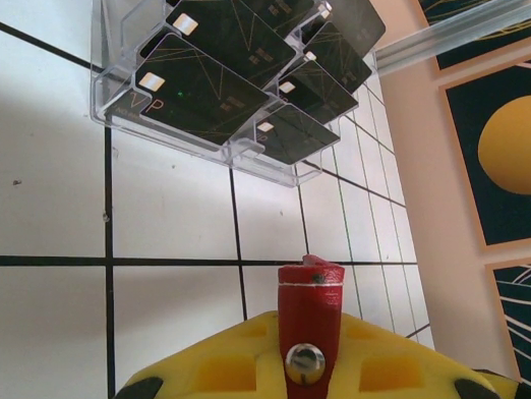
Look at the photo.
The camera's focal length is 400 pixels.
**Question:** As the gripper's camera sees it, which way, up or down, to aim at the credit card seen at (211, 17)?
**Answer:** up

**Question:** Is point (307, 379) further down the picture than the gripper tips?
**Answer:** yes

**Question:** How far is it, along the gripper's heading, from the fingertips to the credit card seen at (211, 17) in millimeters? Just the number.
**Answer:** 155

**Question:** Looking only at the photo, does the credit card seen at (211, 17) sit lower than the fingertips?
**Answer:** no

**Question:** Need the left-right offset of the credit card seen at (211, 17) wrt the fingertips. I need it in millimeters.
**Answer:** 45 left

